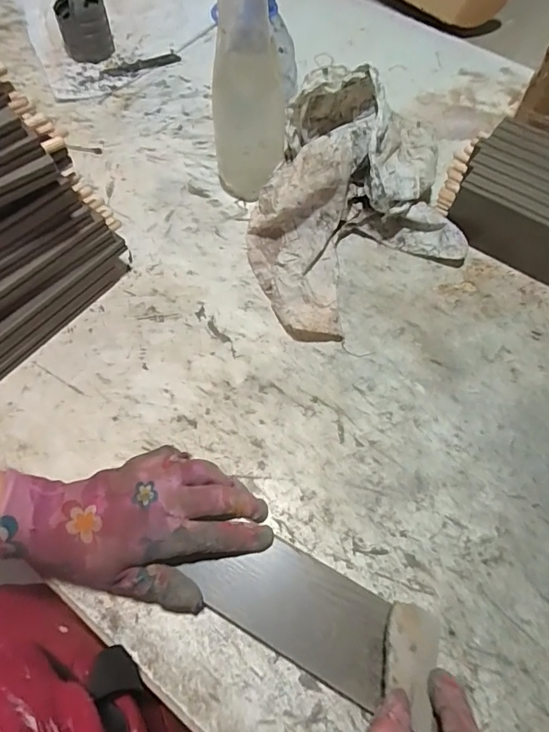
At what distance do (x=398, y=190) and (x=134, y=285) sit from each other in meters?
0.287

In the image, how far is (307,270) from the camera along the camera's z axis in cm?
46.2

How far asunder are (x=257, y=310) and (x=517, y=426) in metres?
0.263

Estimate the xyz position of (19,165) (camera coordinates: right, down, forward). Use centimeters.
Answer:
(-18.4, -14.5, 33.8)

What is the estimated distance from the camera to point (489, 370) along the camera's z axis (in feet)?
1.446

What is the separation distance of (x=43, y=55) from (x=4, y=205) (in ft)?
1.482

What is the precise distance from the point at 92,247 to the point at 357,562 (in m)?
0.359

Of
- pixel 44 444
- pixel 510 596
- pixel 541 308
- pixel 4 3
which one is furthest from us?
pixel 4 3

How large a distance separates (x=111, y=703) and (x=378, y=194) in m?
0.455

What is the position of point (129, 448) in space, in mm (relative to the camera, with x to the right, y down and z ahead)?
(-126, 71, 404)

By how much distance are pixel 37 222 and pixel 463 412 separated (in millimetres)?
398

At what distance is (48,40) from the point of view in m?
0.675

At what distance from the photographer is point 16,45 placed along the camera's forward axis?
675mm

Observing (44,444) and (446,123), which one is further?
(446,123)

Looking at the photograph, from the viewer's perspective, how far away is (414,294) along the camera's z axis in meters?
0.478

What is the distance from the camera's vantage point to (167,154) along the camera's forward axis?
1.864 ft

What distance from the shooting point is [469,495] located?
1.280 ft

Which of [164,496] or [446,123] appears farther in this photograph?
[446,123]

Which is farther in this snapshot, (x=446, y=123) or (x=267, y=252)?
(x=446, y=123)

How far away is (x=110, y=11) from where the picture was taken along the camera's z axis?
69.4 centimetres

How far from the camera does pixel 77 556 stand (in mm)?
315

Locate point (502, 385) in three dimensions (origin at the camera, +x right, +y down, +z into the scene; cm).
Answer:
(21.2, 1.8, 43.4)

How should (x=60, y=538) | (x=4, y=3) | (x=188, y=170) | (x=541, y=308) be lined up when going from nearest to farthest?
(x=60, y=538) < (x=541, y=308) < (x=188, y=170) < (x=4, y=3)
